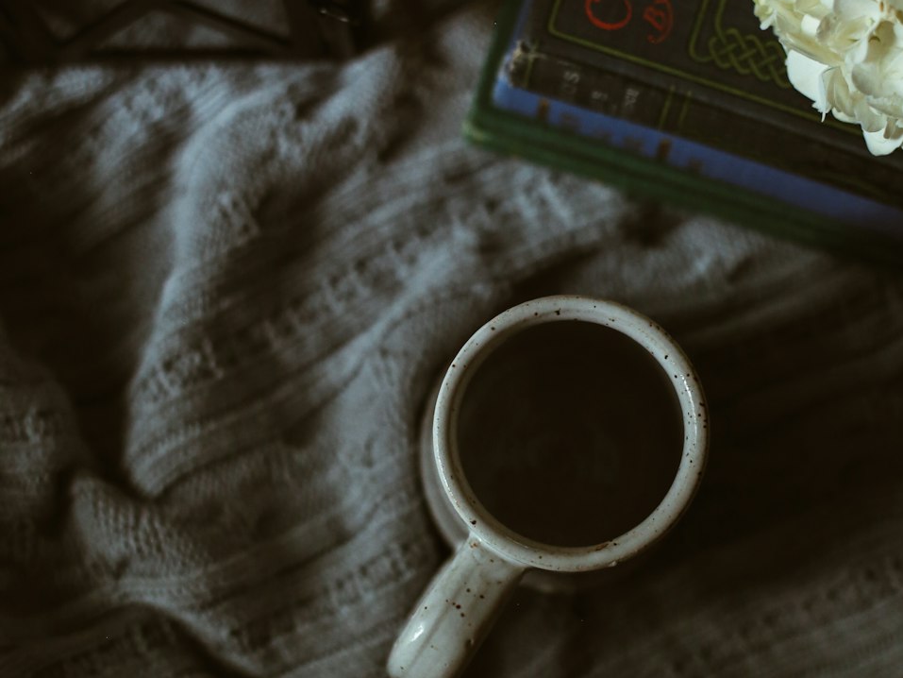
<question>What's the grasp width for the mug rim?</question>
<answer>3.3in</answer>
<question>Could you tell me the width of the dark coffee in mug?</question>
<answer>2.9in</answer>
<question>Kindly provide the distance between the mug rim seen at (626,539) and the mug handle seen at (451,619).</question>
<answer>2.2in</answer>
